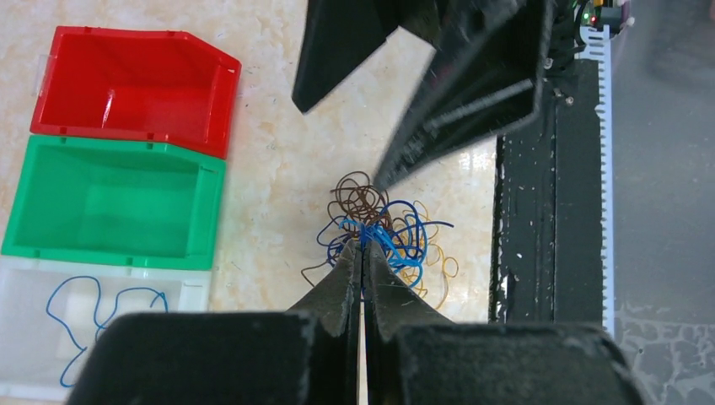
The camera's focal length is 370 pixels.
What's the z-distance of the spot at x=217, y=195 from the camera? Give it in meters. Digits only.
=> 0.40
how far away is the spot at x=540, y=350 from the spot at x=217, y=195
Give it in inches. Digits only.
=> 16
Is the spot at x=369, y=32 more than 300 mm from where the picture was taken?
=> no
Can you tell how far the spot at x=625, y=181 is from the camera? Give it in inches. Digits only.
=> 17
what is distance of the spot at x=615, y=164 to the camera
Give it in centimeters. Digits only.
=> 42
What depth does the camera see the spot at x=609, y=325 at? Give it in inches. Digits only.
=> 16
